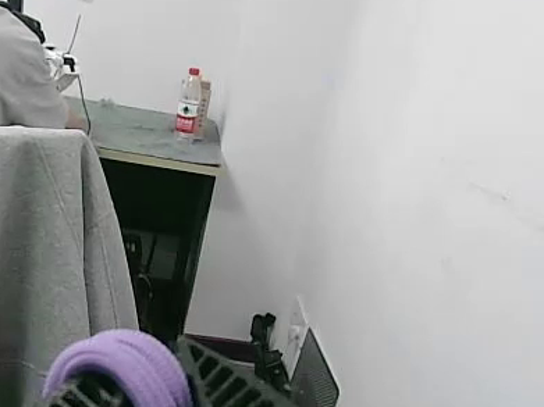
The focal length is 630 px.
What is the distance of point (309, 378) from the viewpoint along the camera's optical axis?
1.503m

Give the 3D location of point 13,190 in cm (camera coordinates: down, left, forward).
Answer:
(-1.6, 32.2, 75.8)

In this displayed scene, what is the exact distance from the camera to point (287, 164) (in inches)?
72.51

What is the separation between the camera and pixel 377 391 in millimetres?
1174

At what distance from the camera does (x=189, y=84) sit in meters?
1.841

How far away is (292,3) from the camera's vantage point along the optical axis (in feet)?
5.750

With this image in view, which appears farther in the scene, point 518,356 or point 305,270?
point 305,270

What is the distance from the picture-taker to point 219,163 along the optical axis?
68.40 inches

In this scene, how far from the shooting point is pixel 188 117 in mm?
1871

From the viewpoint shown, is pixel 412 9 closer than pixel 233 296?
Yes

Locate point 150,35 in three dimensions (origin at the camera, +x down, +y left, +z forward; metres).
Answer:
(-0.517, 0.372, 1.939)

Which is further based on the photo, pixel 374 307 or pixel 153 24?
pixel 153 24

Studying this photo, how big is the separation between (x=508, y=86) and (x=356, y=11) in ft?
2.728

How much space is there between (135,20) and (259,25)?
1.360ft

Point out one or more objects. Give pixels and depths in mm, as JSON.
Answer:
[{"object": "thick purple strap", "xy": [130, 384], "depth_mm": 105}]

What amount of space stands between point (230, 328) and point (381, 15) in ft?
3.336

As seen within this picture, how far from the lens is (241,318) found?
6.449 feet

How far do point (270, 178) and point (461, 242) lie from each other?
904mm
